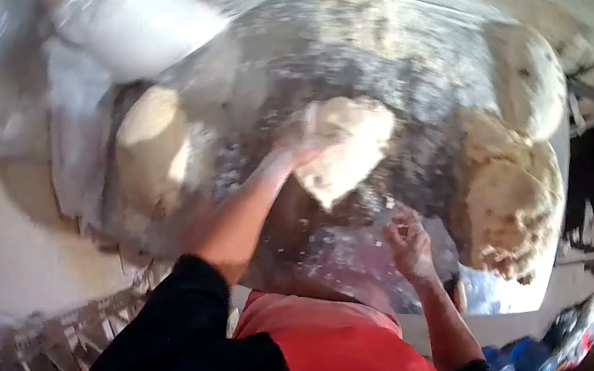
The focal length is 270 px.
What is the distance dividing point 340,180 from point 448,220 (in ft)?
0.910

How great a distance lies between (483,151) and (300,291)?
1.656ft

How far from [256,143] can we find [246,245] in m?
0.291

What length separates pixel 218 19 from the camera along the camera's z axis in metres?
0.603

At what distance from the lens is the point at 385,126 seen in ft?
1.582

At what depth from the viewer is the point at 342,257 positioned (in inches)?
22.65

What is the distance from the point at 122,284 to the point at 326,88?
3.521ft

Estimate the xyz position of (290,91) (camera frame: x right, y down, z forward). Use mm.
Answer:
(-18, -225, 619)

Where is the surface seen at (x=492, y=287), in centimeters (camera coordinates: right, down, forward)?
(47.6, 27.1, 50.5)

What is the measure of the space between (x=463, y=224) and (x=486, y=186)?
0.117 metres

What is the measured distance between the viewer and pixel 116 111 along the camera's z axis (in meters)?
0.675

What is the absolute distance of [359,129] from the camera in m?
0.465

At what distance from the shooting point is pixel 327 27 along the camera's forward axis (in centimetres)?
56.3

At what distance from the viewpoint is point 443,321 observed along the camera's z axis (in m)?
0.347

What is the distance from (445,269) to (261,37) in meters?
0.708

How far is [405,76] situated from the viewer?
0.540 m

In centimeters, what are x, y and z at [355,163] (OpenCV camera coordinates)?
(10.8, -4.1, 49.0)

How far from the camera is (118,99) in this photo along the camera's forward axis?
680 millimetres
